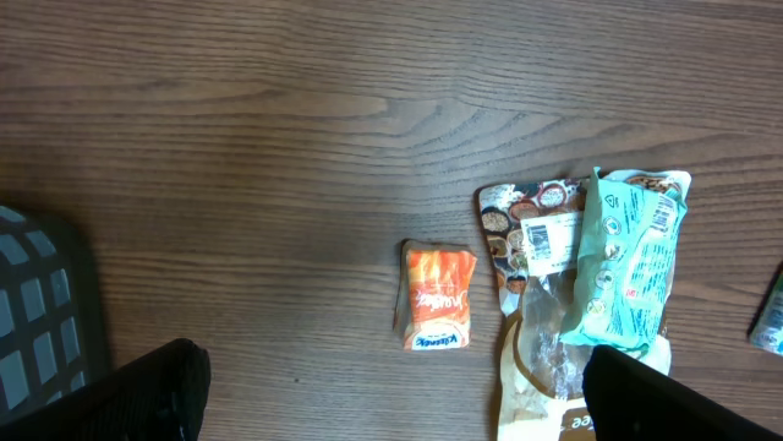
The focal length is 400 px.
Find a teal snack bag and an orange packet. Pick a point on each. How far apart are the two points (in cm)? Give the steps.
Teal snack bag: at (634, 207), depth ≈ 26.2 cm
Orange packet: at (438, 265), depth ≈ 27.4 cm
Gap in the image plane ≈ 13.5 cm
Depth gap = 27.4 - 26.2 = 1.2 cm
Straight-line distance = sqrt(gap in the image plane^2 + depth gap^2) = sqrt(13.5^2 + 1.2^2) = 13.6 cm
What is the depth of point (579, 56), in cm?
29.0
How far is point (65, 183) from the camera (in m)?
0.279
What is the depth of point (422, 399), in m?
0.319
